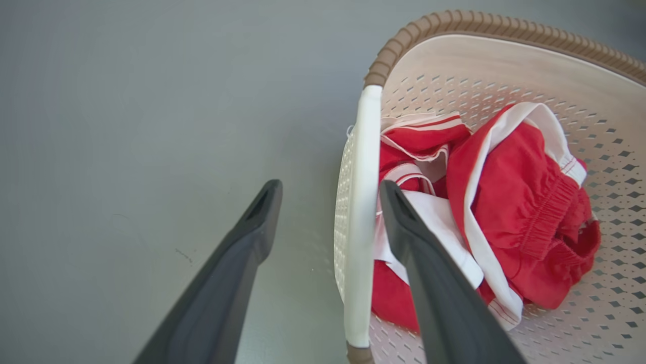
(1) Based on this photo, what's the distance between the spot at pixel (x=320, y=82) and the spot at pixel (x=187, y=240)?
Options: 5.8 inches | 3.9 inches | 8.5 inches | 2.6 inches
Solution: 8.5 inches
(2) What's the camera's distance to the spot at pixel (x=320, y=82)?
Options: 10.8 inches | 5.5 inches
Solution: 10.8 inches
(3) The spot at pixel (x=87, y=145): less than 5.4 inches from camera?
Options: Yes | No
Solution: No
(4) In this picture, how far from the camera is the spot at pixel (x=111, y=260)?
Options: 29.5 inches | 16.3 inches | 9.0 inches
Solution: 9.0 inches
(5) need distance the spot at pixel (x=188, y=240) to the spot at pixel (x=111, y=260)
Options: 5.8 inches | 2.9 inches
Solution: 2.9 inches
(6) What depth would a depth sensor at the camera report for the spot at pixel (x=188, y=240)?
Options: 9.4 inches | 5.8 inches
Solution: 9.4 inches
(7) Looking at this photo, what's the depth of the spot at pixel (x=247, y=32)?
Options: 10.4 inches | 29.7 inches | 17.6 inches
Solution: 10.4 inches
